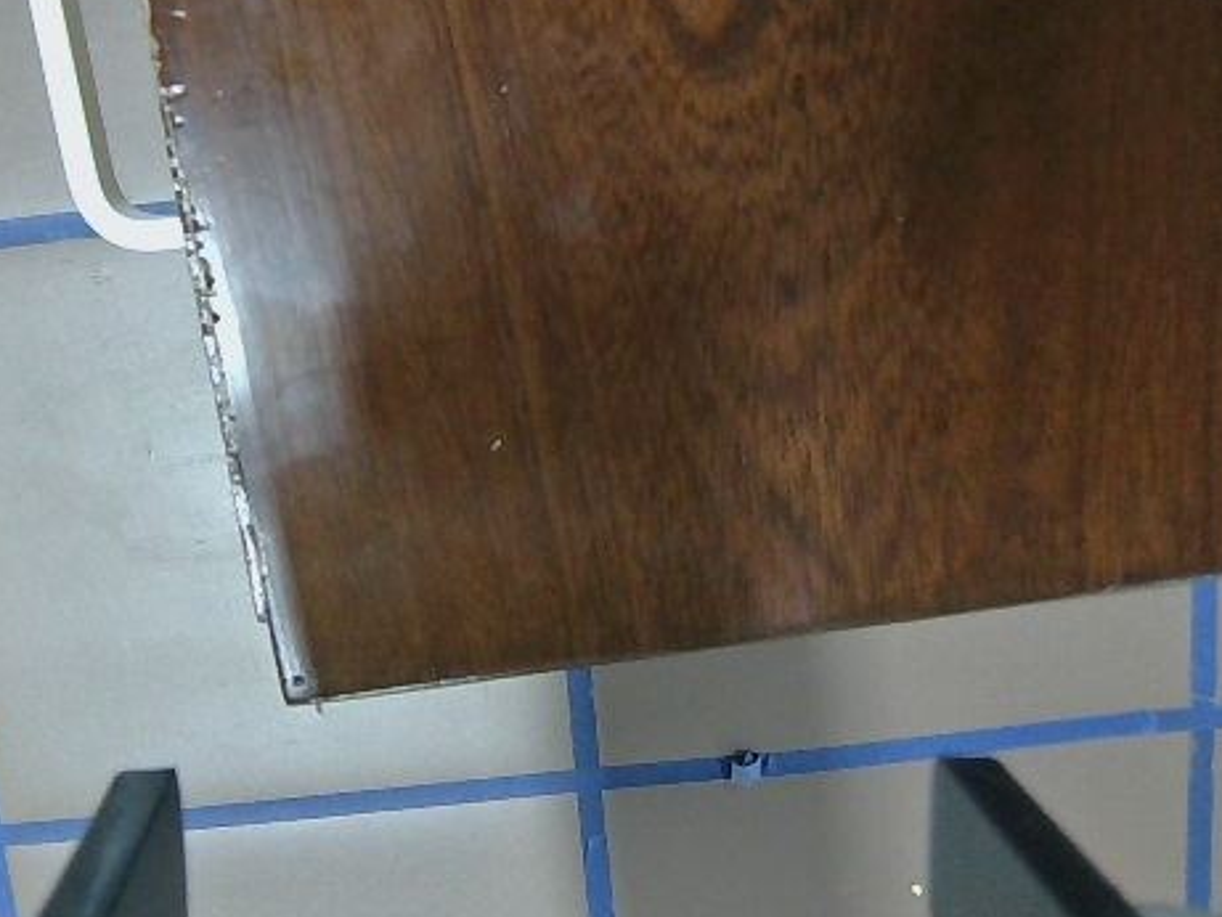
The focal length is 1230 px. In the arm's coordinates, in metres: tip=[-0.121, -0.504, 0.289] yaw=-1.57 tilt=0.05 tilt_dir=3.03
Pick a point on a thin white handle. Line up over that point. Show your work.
Thin white handle: pixel (94, 173)
Spot straight below the gripper: (520, 570)
Offset right in the image ≈ -0.095 m
Offset up in the image ≈ 0.079 m
Image right, in the arm's axes = (cos(yaw), sin(yaw)) = (cos(-1.57), sin(-1.57)) = (0.001, -1.000)
Image up, in the arm's axes = (-sin(yaw), cos(yaw)) = (1.000, 0.001)
Move = offset right · image right + offset up · image up = -0.095 · (0.001, -1.000) + 0.079 · (1.000, 0.001) = (0.079, 0.095) m
New position = tip + move = (-0.121, -0.504) + (0.079, 0.095) = (-0.042, -0.409) m
Length of the move = √(0.079² + 0.095²) = 0.124 m
Lined up to begin with (within 0.02 m)? 0.124 ≥ 0.02, so no
